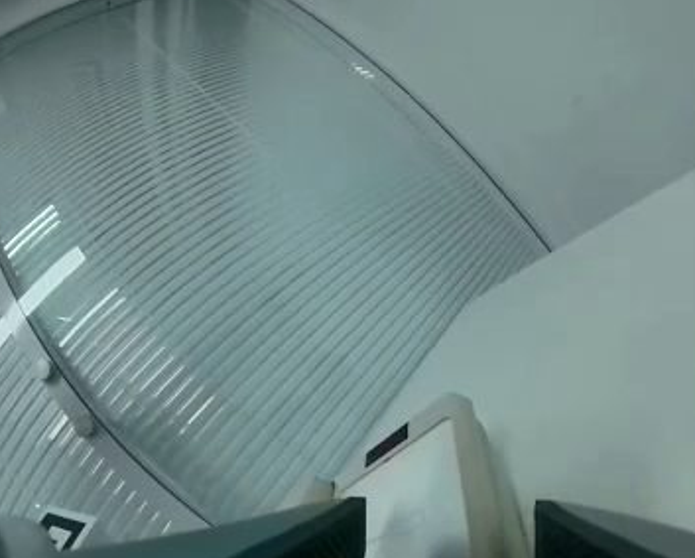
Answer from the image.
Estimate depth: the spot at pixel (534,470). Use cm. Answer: 13.3 cm
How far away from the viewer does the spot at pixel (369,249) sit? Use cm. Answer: 66.1 cm
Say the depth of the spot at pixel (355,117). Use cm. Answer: 86.7 cm
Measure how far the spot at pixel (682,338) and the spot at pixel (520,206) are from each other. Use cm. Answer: 94.3 cm
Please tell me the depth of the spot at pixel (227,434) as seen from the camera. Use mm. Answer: 425 mm
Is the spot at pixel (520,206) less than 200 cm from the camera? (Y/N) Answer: Y
